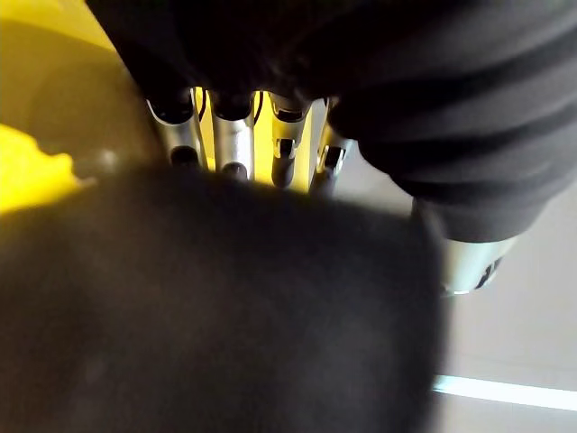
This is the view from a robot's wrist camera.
> Pixel 3,152 and pixel 116,61: which of them is farther from the lens? Reply in plain English.
The farther one is pixel 116,61.
> What's the depth of pixel 317,361 in this frame, in centimeters? Reply in plain English.
6.6cm or so.
> At what distance from the camera does pixel 250,104 appear, in centimeters? Reply in plain English.
I'd estimate 9.9cm.
> Work out how far pixel 468,277 is from the camera's viewpoint. I need it in centimeters. Reply in plain English.
About 13.1cm from the camera.
> Taking depth into account, what's the distance between pixel 282,149 and pixel 250,104, in centimeters? Reply in plain English.
Roughly 4.1cm.
> Report the depth value at pixel 282,149. I need it in centimeters. Reply in plain English.
Roughly 13.8cm from the viewpoint.
> the camera and pixel 190,324 more than 20cm apart?
No.
> If you stretched a string from pixel 468,277 straight to pixel 3,152, how long would it be, in centimeters? Reply in plain English.
Best guess: 17.0cm.
